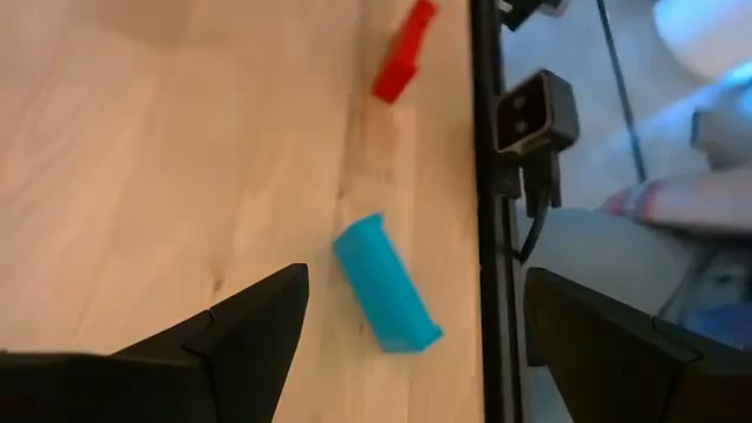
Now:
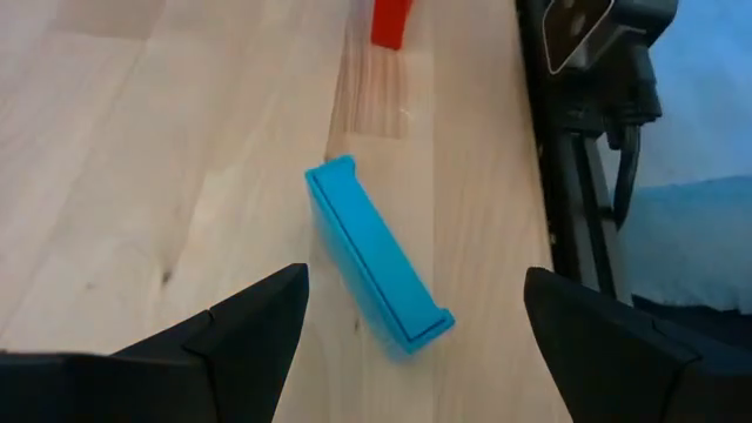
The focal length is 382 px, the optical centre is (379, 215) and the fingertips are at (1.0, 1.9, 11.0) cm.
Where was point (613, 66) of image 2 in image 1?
[538, 162]
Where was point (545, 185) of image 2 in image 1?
[480, 227]
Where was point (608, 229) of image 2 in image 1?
[515, 265]
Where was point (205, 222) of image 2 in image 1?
[246, 239]
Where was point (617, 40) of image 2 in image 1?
[543, 145]
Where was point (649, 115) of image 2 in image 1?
[553, 204]
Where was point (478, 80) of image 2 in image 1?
[445, 139]
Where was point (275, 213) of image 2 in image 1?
[302, 236]
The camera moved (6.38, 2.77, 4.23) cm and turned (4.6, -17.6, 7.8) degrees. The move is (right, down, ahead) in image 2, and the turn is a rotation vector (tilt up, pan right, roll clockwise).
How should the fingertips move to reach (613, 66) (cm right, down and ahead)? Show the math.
In image 1: (538, 162)
Lens distortion: small
Without the rotation = (538, 162) rotated by (-4.6, 17.6, -7.8) degrees = (689, 152)
Parallax in y = 152 - 66 = 86 px
Pixels from centre = 152 - 215 = -63 px
Depth = (focal length * move down - pixels from centre * move ahead) / parallax = (382 * 2.77 - (-63) * 4.23) / 86 = (1058.14 - (-266.49)) / 86 = 1324.63 / 86 = 15.4 cm
Right of the camera = (x - centre x) * depth / focal length = (613 - 379) * 15.4 / 382 = 9.4 cm
Down from the camera = (y - centre y) * depth / focal length = (66 - 215) * 15.4 / 382 = -6.0 cm
Offset = (right, down, depth) - fingertips = (9.4, -6.0, 15.4) - (1.0, 1.9, 11.0) = (8.4, -7.9, 4.4) cm
Between the fingers? no
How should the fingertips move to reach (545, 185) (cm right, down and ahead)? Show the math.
In image 1: (480, 227)
Lens distortion: small
Without the rotation = (480, 227) rotated by (-4.6, 17.6, -7.8) degrees = (625, 237)
Parallax in x = 625 - 545 = 80 px
Pixels from centre = 625 - 379 = 246 px
Depth = (focal length * move right - pixels from centre * move ahead) / parallax = (382 * 6.38 - 246 * 4.23) / 80 = (2437.16 - 1040.58) / 80 = 1396.58 / 80 = 17.5 cm
Right of the camera = (x - centre x) * depth / focal length = (545 - 379) * 17.5 / 382 = 7.6 cm
Down from the camera = (y - centre y) * depth / focal length = (185 - 215) * 17.5 / 382 = -1.4 cm
Offset = (right, down, depth) - fingertips = (7.6, -1.4, 17.5) - (1.0, 1.9, 11.0) = (6.6, -3.3, 6.5) cm
Between the fingers? no
